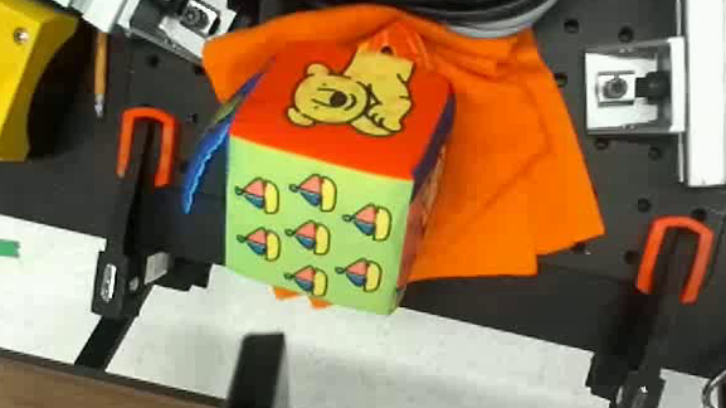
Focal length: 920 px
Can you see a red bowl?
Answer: No
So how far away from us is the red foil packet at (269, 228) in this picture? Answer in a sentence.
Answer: I can't see the red foil packet here.
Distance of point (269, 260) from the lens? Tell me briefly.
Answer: Roughly 46.8 cm from the viewpoint.
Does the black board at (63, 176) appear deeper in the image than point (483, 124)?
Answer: Yes
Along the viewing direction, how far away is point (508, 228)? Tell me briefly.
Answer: Estimated at 50.8 cm.
